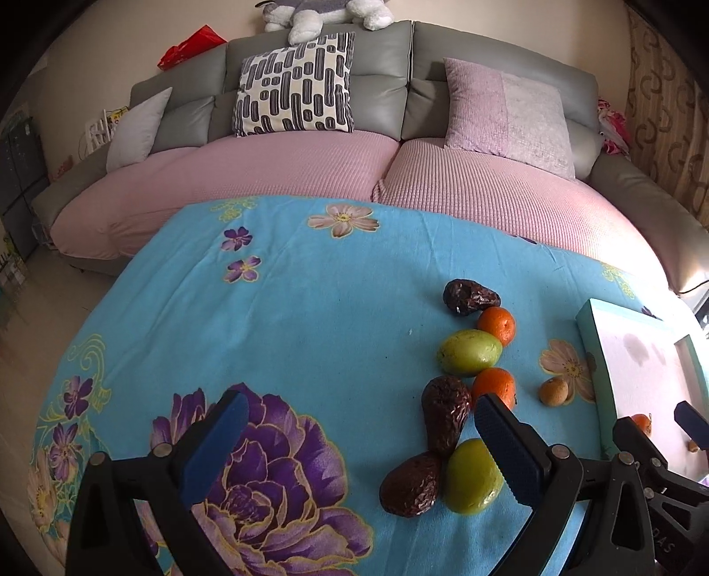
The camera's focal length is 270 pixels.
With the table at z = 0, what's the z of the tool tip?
0.061 m
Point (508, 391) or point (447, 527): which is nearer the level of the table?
Point (447, 527)
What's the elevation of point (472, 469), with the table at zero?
0.030 m
